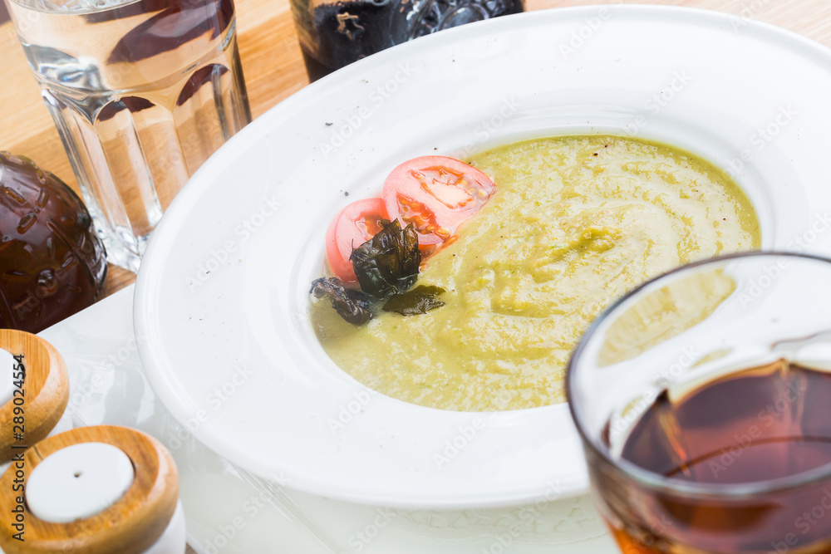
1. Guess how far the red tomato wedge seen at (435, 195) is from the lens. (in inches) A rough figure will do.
Approx. 18 in
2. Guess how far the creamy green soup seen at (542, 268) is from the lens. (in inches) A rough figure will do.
Approx. 17 in
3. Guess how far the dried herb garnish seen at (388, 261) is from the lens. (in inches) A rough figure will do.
Approx. 17 in
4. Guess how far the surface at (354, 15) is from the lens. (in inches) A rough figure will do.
Approx. 20 in
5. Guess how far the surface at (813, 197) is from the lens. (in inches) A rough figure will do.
Approx. 16 in
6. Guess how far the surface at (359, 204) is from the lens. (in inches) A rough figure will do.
Approx. 18 in
